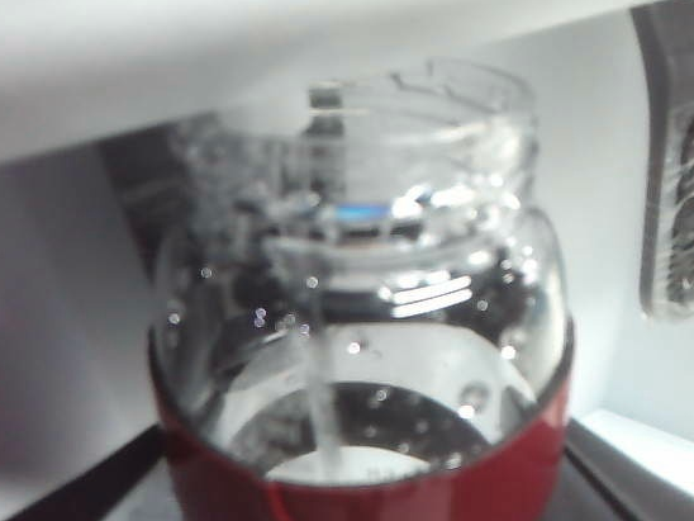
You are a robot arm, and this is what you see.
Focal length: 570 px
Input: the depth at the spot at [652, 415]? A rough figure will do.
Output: ~24cm
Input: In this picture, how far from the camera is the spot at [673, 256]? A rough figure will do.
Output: ~15cm
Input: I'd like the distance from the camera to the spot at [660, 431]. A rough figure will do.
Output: ~24cm
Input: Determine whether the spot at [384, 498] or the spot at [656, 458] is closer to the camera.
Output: the spot at [384, 498]
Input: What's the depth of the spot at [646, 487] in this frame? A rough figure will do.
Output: ~5cm
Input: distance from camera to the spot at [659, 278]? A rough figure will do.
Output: ~16cm
